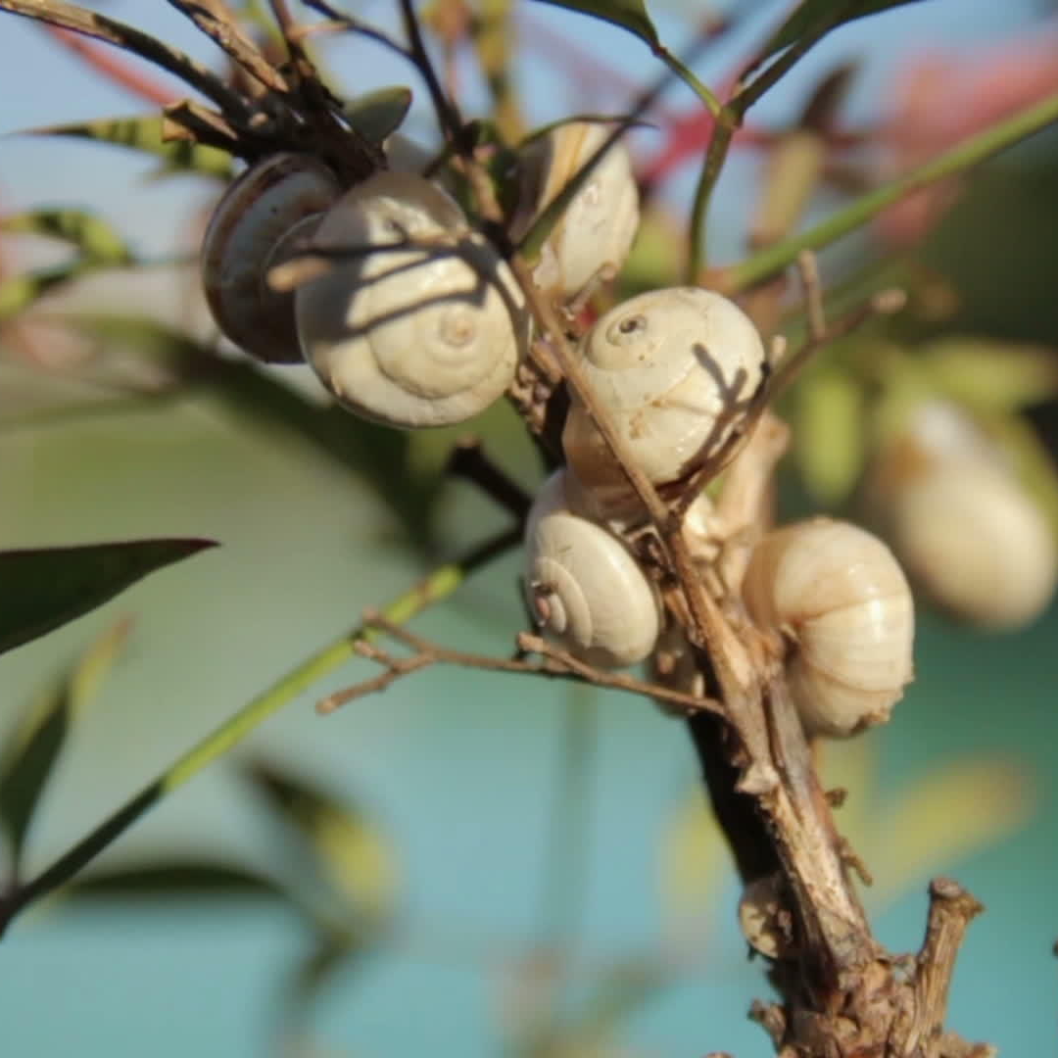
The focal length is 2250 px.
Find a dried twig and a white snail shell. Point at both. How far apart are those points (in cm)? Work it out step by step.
Dried twig: at (525, 663), depth ≈ 14.2 cm
White snail shell: at (409, 308), depth ≈ 13.1 cm
Difference in the image plane ≈ 2.2 cm
Depth difference = 14.2 - 13.1 = 1.1 cm
Total distance = √(difference in the image plane² + depth difference²) = √(2.2² + 1.1²) = 2.5 cm
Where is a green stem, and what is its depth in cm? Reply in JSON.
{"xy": [258, 716], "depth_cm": 15.6}
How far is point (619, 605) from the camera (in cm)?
13.9
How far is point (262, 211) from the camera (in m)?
0.14
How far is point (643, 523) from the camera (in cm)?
14.1
